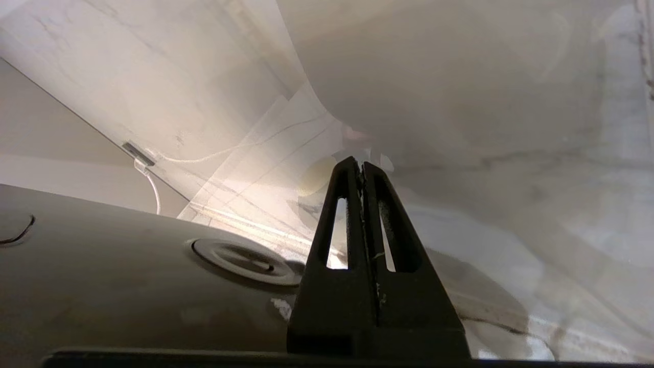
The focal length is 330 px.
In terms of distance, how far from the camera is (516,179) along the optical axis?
0.169m

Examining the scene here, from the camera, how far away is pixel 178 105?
39.1cm

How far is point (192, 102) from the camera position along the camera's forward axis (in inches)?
14.18

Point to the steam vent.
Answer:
[245, 260]
